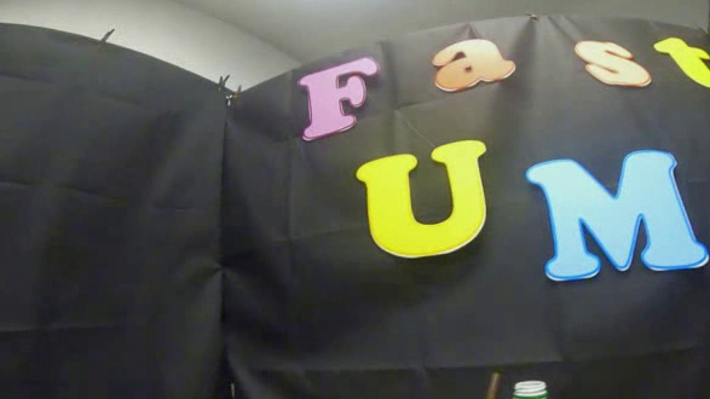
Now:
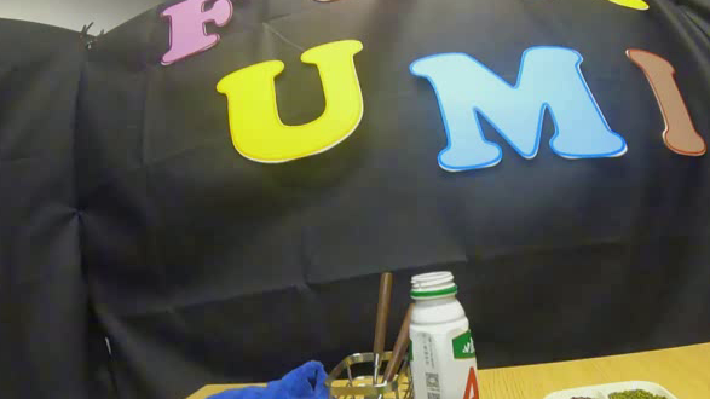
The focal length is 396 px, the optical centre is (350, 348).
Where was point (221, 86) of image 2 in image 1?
[361, 173]
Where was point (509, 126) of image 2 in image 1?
[608, 238]
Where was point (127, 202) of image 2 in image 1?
[271, 270]
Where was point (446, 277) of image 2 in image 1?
[541, 386]
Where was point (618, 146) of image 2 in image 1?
[701, 257]
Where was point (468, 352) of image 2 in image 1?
out of view
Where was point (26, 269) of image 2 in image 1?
[170, 312]
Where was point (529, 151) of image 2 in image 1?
[623, 264]
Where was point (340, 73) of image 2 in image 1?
[466, 175]
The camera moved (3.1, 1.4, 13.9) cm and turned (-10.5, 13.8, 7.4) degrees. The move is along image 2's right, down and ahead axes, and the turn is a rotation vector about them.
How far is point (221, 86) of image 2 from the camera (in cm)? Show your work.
Same point in image 1: (361, 173)
Lens distortion: too large to triangulate
Estimated depth ≈ 65.9 cm
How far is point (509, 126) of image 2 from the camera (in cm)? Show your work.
Same point in image 1: (608, 238)
Lens distortion: too large to triangulate
Estimated depth ≈ 56.4 cm
